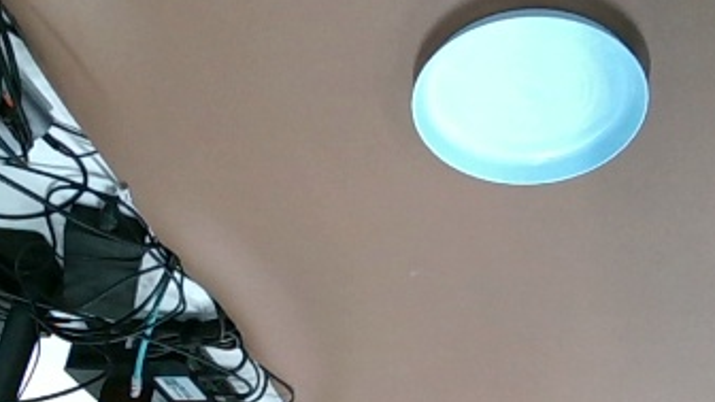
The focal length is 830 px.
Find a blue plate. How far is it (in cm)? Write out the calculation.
Location: (530, 96)
Opposite edges: (413, 96), (647, 96)
Size in the image = 647 − 413 = 234 px
True size ≈ 18.6 cm
Depth = focal length × true size ÷ size in the image = 830 × 18.6 ÷ 234 = 66.0 cm
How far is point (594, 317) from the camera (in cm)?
97.1
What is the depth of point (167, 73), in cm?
69.2
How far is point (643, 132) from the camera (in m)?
0.703
